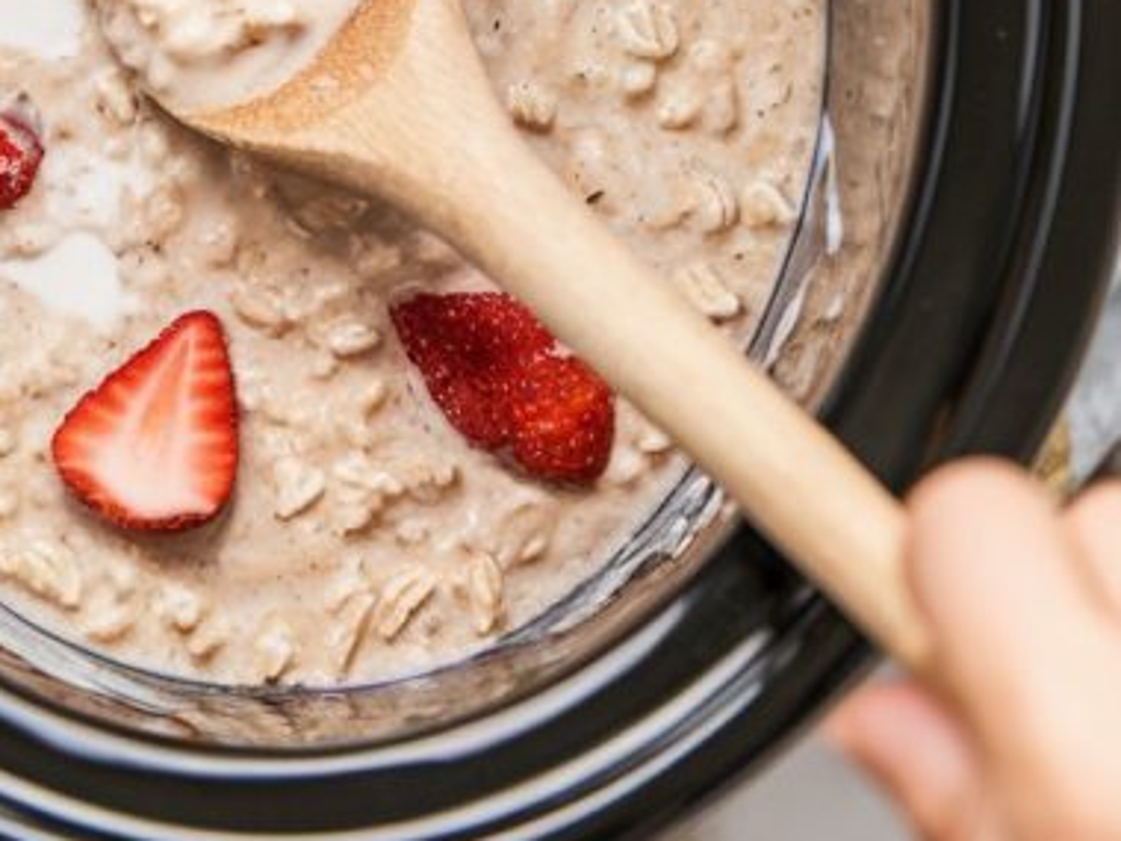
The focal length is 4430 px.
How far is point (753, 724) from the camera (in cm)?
72.4
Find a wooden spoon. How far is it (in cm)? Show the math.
Position in the image: (567, 264)
Opposite edges: (337, 33), (921, 627)
Span in the image = sqrt((921 - 337)^2 + (627 - 33)^2) = 833 px
Real span ≈ 14.1 cm
Distance from the camera = focal length * real span / span in the image = 4430 * 14.1 / 833 = 75.0 cm
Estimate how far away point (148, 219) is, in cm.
82.7
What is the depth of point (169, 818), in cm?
72.8
